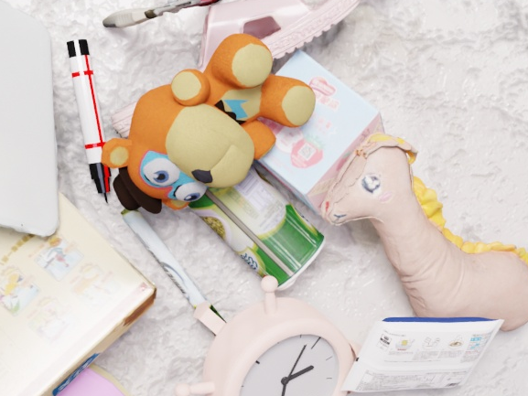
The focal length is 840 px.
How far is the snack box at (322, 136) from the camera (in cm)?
73.0
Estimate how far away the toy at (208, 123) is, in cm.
66.1
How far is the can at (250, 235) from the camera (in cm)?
75.1
